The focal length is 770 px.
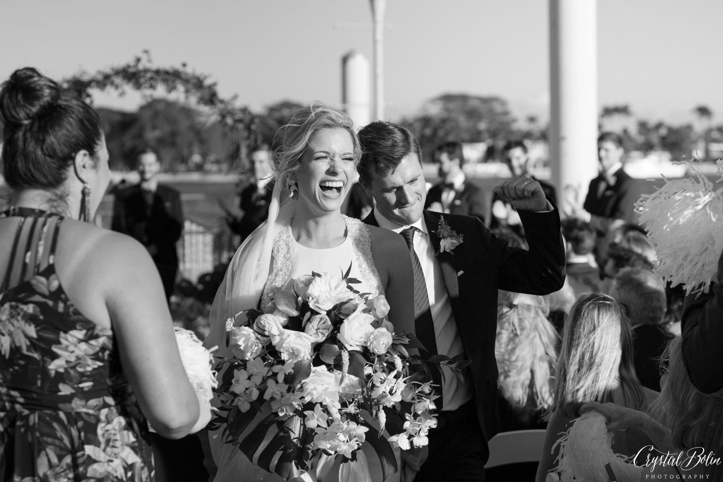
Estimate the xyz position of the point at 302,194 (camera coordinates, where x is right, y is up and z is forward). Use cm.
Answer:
(-24, 19, 320)

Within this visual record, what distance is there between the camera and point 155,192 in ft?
28.6

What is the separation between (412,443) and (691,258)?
128cm

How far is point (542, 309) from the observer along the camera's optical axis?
4.42 metres

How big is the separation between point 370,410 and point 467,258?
0.91 metres

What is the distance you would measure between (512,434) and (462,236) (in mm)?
1213

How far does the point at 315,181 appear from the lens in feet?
10.2

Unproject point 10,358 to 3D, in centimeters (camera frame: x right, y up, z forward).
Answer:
(-96, -32, 211)

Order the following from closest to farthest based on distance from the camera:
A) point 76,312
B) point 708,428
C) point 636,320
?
1. point 76,312
2. point 708,428
3. point 636,320

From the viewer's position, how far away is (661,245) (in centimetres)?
249

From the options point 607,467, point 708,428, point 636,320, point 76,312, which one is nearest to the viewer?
point 76,312

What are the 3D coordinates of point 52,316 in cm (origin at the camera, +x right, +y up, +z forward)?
(-82, -20, 205)

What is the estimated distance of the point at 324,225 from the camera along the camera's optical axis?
3196 mm

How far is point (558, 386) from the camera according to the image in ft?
11.1

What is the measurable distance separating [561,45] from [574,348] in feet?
20.1

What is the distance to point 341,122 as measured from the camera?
320cm

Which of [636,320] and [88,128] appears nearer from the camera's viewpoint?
[88,128]

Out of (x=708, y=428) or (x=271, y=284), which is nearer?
(x=708, y=428)

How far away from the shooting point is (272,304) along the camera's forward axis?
2834mm

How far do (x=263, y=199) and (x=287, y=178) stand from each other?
500cm

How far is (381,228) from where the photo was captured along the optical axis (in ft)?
11.0

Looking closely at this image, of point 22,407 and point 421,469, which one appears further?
point 421,469

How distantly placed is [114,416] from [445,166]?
19.6ft
